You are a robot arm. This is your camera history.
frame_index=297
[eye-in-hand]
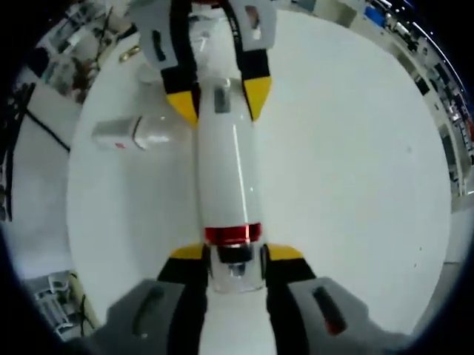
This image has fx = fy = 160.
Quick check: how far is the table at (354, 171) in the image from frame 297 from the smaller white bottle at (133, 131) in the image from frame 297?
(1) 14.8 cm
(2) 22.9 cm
2
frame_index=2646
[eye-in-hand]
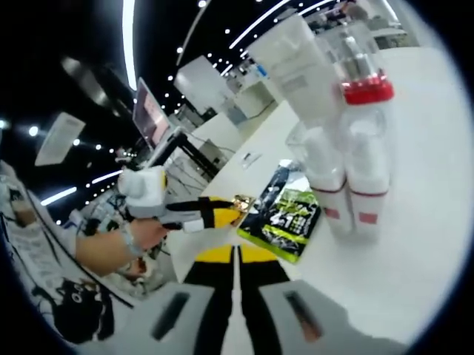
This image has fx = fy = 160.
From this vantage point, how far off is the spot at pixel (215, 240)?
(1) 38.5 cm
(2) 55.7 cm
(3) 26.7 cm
3
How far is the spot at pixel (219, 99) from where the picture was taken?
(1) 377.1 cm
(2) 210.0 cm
1
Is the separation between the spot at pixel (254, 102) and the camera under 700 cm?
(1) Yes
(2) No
1
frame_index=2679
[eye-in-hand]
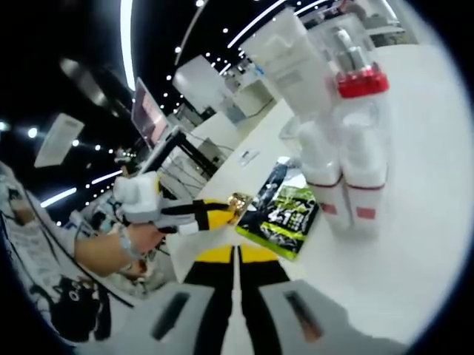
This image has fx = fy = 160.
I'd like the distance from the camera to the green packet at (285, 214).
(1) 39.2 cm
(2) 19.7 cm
2
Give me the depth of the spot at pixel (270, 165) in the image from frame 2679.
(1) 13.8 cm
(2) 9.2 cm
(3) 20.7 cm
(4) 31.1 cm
4
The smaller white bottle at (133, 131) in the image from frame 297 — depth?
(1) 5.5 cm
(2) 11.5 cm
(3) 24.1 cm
2
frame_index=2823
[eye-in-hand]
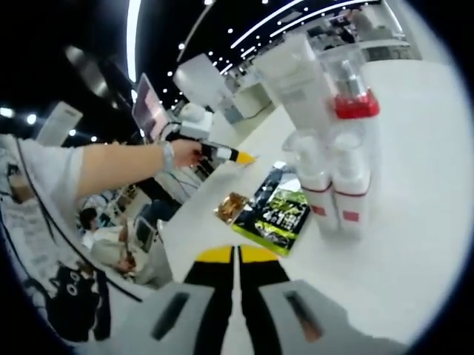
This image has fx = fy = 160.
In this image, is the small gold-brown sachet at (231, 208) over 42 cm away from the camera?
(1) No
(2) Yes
1
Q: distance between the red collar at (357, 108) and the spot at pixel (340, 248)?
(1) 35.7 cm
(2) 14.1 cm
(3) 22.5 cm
2
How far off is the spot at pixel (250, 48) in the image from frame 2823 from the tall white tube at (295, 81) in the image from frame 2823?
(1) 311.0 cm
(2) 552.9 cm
2
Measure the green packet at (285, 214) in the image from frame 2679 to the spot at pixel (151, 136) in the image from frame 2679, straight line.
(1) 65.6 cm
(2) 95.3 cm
1
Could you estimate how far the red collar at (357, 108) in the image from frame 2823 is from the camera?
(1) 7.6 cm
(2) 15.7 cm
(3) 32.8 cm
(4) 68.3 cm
1
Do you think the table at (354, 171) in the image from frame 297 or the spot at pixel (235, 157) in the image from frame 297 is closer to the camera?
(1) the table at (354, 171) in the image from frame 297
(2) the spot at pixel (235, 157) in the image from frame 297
2
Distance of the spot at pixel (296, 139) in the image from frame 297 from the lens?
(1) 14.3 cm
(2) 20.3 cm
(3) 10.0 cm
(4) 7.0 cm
1
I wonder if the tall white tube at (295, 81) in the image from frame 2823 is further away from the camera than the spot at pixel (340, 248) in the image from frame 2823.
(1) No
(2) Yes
1
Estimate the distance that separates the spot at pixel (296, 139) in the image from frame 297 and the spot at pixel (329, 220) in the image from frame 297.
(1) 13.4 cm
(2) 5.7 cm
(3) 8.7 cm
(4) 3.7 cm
3
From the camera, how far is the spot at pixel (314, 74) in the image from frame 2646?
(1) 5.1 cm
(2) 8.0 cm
2
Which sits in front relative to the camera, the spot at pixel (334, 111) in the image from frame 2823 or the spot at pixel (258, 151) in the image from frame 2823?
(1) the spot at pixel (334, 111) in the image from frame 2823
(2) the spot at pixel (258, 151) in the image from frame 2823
1
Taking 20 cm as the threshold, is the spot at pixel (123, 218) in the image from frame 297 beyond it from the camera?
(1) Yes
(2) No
2
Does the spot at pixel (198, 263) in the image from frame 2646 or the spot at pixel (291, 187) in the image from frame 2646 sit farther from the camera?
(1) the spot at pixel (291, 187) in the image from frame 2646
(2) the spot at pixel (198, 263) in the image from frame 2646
1
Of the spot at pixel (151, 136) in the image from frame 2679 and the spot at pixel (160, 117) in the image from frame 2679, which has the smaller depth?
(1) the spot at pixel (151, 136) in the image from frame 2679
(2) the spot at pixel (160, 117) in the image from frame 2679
2
